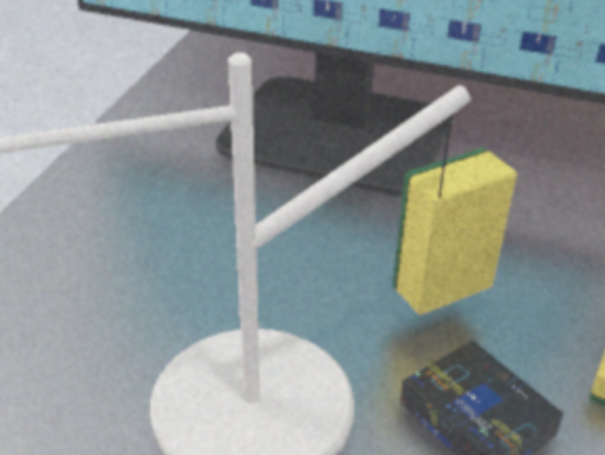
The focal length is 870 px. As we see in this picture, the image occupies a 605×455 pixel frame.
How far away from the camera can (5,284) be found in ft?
2.43

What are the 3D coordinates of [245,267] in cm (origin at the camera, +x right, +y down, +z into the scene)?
(-3.5, 2.5, 54.2)

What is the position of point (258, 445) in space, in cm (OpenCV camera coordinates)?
(-3.0, 15.0, 59.2)

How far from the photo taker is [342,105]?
0.92 meters

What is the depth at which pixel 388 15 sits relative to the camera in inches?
32.77

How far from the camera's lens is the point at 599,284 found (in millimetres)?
751

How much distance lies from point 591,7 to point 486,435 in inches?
15.23

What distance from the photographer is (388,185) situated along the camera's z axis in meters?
0.84

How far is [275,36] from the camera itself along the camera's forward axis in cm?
89.0

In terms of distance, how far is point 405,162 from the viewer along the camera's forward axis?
877mm

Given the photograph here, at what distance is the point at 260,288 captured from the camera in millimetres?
741
